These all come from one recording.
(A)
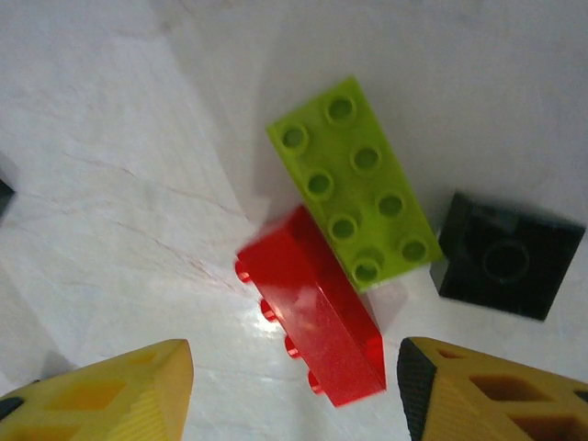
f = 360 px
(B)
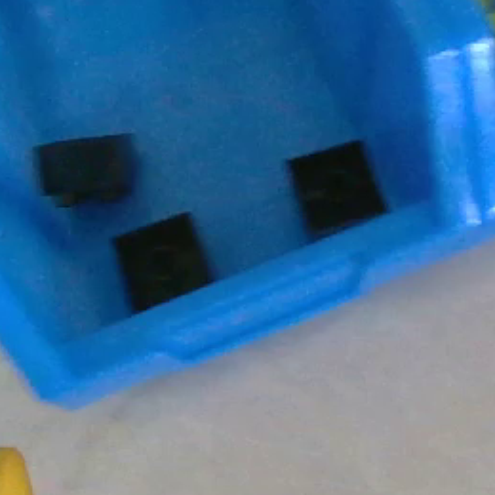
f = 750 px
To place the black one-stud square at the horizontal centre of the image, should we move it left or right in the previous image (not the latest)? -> Left.
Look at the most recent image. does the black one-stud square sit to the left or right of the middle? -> Right.
